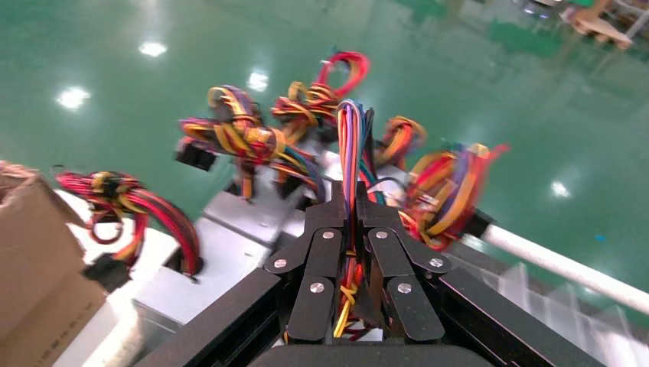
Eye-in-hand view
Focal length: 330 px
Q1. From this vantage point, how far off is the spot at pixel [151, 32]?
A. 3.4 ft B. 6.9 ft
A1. B.

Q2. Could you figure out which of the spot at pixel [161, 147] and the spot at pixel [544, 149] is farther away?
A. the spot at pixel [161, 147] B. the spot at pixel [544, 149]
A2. B.

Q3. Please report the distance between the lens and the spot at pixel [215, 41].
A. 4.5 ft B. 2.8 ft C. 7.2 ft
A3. C.

